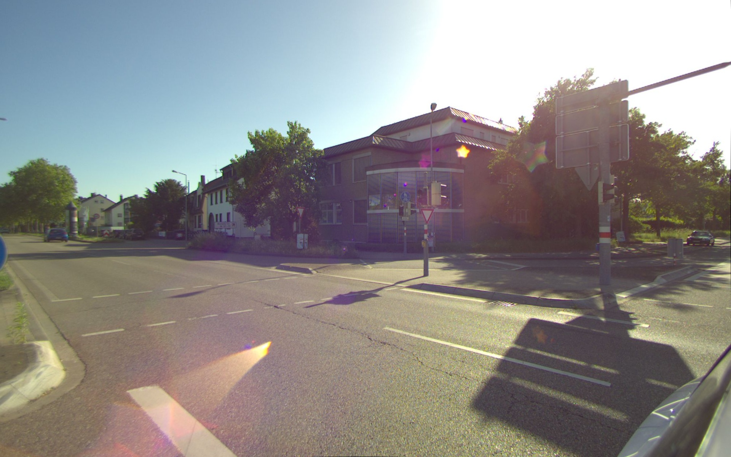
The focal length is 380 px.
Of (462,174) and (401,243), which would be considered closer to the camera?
(401,243)

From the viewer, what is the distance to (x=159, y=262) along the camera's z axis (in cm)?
1625

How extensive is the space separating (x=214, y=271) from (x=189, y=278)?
1930 millimetres

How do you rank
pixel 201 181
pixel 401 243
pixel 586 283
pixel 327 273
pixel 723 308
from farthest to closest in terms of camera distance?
pixel 201 181 → pixel 401 243 → pixel 327 273 → pixel 586 283 → pixel 723 308

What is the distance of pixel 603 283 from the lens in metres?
10.5

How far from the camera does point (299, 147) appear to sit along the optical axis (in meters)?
35.0

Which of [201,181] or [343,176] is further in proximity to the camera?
[201,181]

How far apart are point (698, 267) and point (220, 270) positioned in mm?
18051

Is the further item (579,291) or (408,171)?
(408,171)

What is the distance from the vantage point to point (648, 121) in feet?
82.7

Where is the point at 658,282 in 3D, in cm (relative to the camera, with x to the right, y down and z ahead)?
(846, 161, 1075)

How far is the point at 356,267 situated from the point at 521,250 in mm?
14558

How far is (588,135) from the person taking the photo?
11.6 meters

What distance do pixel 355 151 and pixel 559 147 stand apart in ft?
78.6

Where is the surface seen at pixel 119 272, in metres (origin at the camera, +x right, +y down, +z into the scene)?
(-7.98, 1.54, 12.49)

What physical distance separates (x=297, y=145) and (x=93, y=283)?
1010 inches

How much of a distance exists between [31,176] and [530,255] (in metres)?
92.0

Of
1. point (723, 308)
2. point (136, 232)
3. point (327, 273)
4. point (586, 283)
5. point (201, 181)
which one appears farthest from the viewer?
point (201, 181)

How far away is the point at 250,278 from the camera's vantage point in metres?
11.2

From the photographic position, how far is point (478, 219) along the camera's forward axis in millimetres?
34159

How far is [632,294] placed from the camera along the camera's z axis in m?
8.87

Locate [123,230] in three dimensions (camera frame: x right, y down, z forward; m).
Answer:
(-36.49, 0.93, 58.21)

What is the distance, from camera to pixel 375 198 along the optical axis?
33.0 meters
